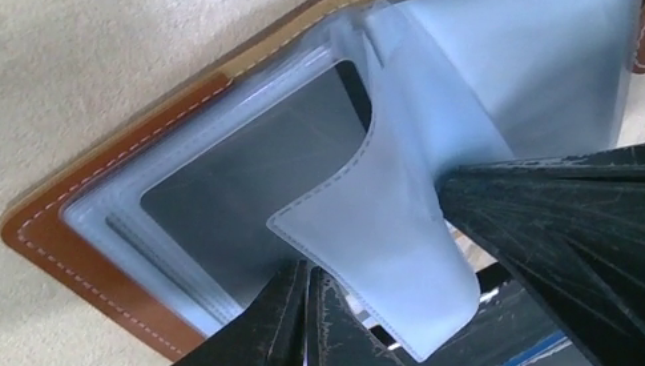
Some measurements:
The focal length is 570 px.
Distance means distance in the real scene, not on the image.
Measure point (12, 205) to point (613, 79), straight line. No need to be exact.
=> roughly 15 cm
Could you estimate how far point (611, 93) is from the camera? No need to be exact.
=> roughly 16 cm
Given point (575, 258) and point (73, 137), return the one farther from the camera.
=> point (575, 258)
Depth to point (613, 79), please. No need to be exact.
=> roughly 15 cm
